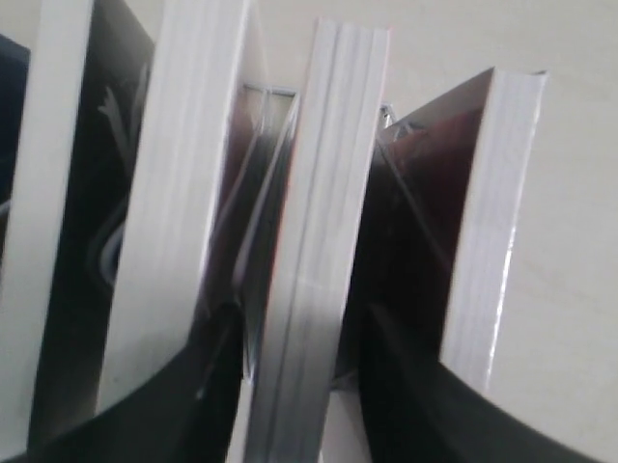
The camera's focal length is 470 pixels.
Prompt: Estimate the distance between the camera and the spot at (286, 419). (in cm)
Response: ~10.2 centimeters

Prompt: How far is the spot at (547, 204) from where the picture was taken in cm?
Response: ~31.0 centimeters

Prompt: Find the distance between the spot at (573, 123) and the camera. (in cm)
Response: ~31.1 centimeters

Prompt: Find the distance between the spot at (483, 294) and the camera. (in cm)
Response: ~10.3 centimeters

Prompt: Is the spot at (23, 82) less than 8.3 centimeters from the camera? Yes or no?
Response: No

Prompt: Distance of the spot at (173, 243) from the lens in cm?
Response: ~10.3 centimeters

